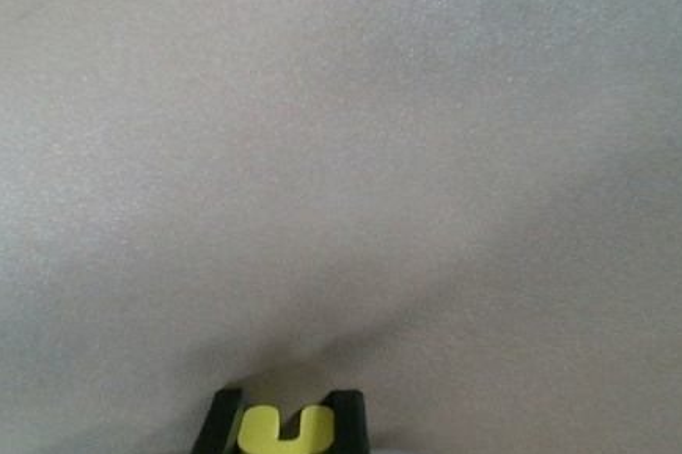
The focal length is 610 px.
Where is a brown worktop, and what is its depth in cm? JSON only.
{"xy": [326, 55], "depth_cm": 14.9}
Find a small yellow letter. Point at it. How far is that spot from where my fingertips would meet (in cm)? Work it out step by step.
Where the fingertips would meet: pixel (288, 420), depth ~ 16.4 cm
Small yellow letter: pixel (283, 445), depth ~ 13.7 cm
Forward = object depth - fingertip depth = 13.7 - 16.4 = -2.7 cm
Right of the fingertips ~ 0.1 cm
Down from the fingertips ~ -0.4 cm
Distance = sqrt(forward**2 + right**2 + down**2) = sqrt((-2.7)**2 + 0.1**2 + (-0.4)**2) = 2.7 cm
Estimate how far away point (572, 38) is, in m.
0.147
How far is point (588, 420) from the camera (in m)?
0.159
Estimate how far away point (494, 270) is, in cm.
15.5
